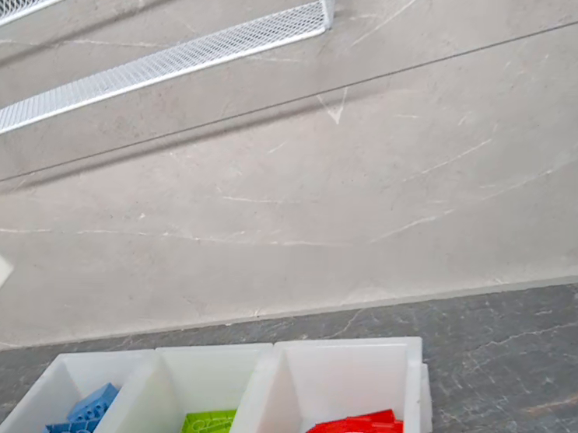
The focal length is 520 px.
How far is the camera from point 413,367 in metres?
0.386

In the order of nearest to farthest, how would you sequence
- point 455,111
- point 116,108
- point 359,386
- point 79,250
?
point 359,386 → point 455,111 → point 116,108 → point 79,250

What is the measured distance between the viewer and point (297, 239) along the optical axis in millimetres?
628

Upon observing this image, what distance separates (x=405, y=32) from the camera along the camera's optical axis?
53.7 cm

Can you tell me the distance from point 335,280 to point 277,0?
11.60 inches

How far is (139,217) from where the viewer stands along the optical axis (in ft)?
2.116

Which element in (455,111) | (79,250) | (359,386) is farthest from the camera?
(79,250)

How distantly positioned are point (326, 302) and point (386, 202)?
139 millimetres

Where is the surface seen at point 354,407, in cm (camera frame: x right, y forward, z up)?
(5.4, 44.3, -15.6)

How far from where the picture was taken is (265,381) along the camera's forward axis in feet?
1.336

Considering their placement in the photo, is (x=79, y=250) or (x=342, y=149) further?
(x=79, y=250)

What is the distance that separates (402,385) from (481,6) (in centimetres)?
32.6

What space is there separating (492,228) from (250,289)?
0.929 ft

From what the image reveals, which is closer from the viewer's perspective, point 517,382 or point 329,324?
point 517,382

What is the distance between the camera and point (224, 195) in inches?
24.40

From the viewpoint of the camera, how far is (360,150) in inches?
22.89

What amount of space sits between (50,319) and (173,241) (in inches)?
9.65

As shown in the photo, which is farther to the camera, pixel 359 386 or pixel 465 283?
pixel 465 283

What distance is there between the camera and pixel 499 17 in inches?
20.64

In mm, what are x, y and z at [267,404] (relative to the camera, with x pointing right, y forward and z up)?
(-18, 384, -135)

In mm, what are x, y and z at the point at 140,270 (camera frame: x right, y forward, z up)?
(-201, 675, -69)

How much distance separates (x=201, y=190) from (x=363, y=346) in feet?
0.952

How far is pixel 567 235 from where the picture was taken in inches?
23.13
